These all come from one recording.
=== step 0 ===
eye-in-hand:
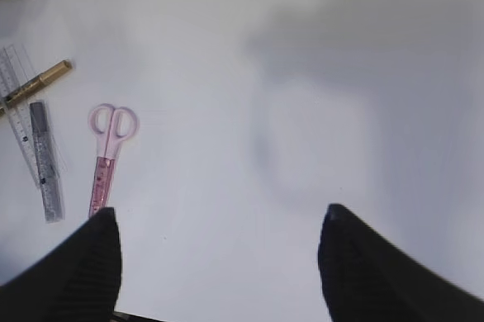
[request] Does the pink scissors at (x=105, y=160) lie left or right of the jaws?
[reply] Left
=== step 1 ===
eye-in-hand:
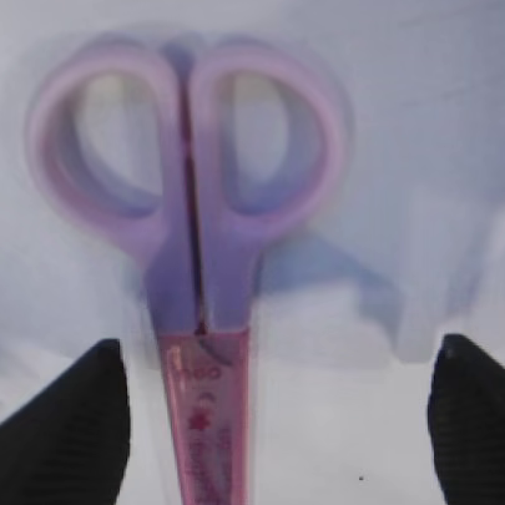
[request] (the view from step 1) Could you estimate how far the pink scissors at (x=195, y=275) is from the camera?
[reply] 0.115 m
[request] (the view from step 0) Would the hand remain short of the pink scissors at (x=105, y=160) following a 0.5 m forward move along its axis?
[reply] No
